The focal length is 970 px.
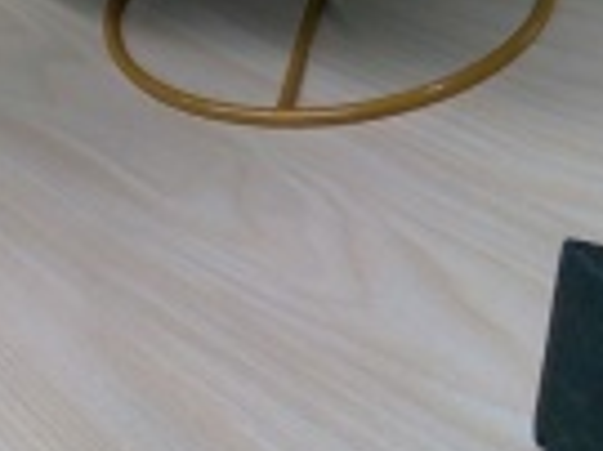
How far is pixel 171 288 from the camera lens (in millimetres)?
261

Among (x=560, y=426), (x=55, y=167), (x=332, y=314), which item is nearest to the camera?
(x=560, y=426)

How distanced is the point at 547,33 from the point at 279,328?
0.15 m

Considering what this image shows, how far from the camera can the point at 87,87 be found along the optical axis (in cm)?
33.3

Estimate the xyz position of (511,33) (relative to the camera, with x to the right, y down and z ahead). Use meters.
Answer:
(0.067, -0.063, 0.331)

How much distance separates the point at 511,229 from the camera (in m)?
0.27

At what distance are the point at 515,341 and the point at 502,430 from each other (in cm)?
2.6

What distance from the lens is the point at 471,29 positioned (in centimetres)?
33.4

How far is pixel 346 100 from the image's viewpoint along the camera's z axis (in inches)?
12.29

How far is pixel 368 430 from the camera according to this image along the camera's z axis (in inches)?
8.81

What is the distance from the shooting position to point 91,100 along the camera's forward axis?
32.7 centimetres

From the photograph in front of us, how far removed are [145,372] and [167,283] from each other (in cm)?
3.0

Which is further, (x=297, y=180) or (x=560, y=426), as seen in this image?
(x=297, y=180)

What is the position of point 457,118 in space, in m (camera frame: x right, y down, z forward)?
(0.045, -0.032, 0.301)

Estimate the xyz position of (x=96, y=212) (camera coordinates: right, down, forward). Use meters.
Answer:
(-0.062, -0.004, 0.285)

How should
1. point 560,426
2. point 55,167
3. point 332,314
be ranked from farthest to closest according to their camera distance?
point 55,167 → point 332,314 → point 560,426

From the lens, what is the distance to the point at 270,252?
0.876 ft

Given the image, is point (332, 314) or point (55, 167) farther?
point (55, 167)

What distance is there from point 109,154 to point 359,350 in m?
0.11

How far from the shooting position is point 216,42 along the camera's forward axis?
34.4 cm

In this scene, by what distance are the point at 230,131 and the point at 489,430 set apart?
12.9cm

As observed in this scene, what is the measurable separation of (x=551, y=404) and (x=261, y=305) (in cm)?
15.2

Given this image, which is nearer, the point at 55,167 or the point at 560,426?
the point at 560,426
